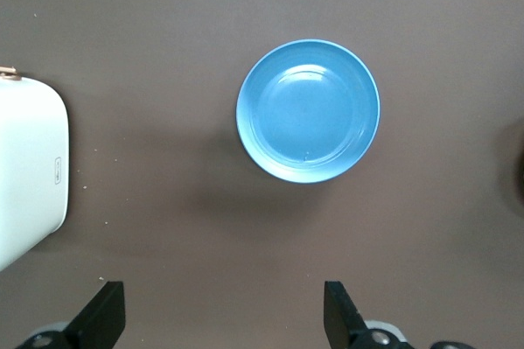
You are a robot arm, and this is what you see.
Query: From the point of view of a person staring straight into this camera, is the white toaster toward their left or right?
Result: right
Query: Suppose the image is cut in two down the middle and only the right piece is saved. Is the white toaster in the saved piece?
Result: no
